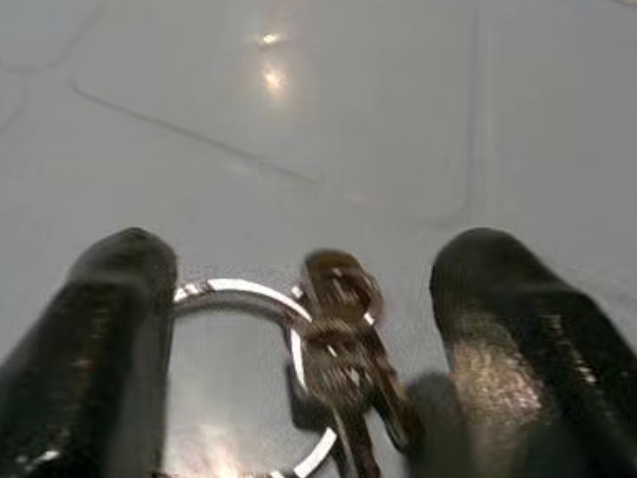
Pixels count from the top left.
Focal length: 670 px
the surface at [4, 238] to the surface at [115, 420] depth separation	0.06 meters.
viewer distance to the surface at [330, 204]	0.15 meters.
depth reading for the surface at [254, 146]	0.16 meters.
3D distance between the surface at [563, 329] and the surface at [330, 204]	0.08 meters.
